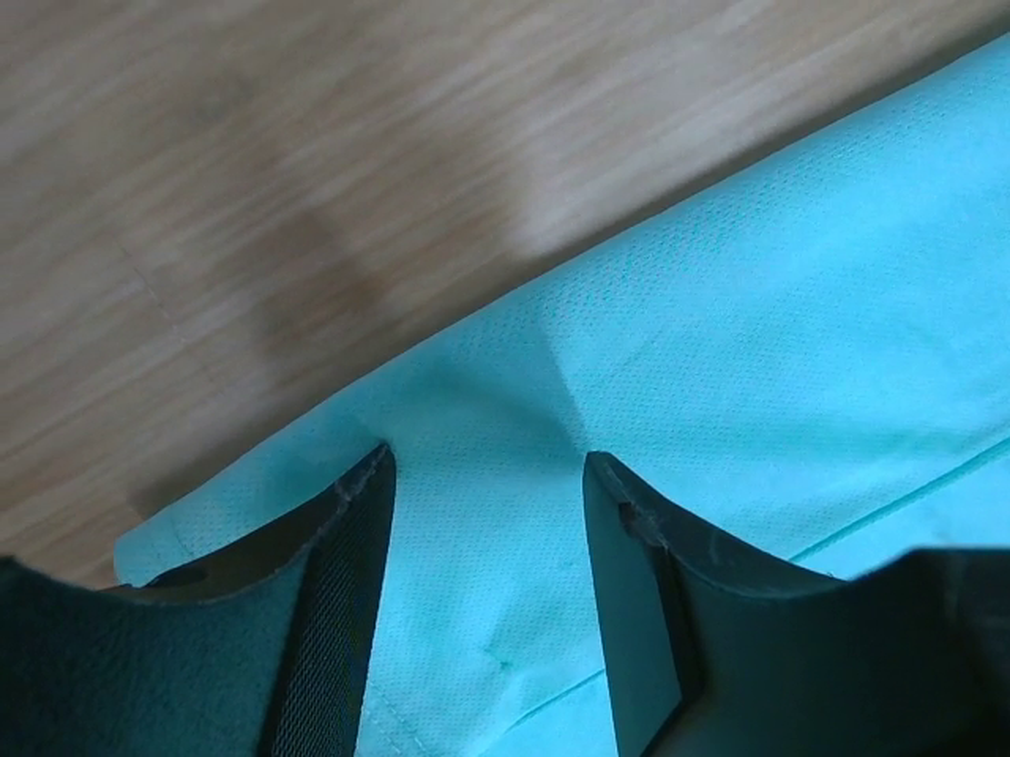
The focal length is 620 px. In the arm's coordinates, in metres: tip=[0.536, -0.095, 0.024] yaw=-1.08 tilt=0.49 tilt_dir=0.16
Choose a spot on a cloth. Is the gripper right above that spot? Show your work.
Cloth: at (783, 347)
Going straight down, the gripper lands at: (489, 447)
Gap right in the image ≈ 0.076 m
Gap up in the image ≈ 0.022 m
Image right, in the arm's axes = (cos(yaw), sin(yaw)) = (cos(-1.08), sin(-1.08)) = (0.471, -0.882)
Image up, in the arm's axes = (-sin(yaw), cos(yaw)) = (0.882, 0.471)
Move = gap right × image right + gap up × image up = 0.076 × (0.471, -0.882) + 0.022 × (0.882, 0.471) = (0.055, -0.057) m
Goal = tip + move = (0.536, -0.095) + (0.055, -0.057) = (0.591, -0.152) m
Length of the move = √(0.055² + (-0.057)²) = 0.079 m
Lined up (within 0.02 m)? 0.079 ≥ 0.02, so no
